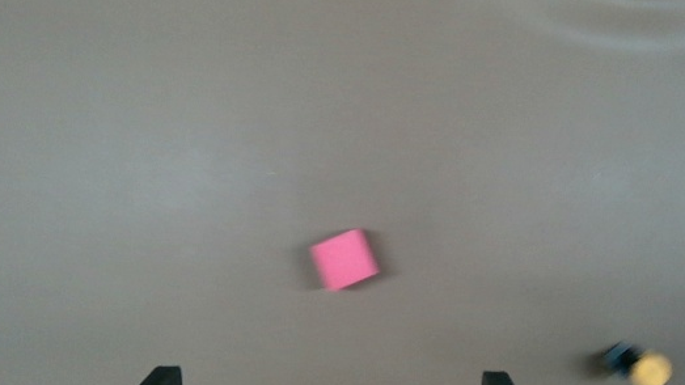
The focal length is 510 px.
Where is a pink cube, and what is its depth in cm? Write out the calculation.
Location: (343, 259)
Endpoints: (319, 270), (369, 249)
Apparent size = sqrt((369 - 319)**2 + (270 - 249)**2) = 54 px
True size ~ 6.6 cm
Distance from the camera = focal length * true size / apparent size = 510 * 6.6 / 54 = 62.3 cm
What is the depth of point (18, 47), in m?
0.676
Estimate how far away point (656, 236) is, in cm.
67.3
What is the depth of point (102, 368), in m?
0.662
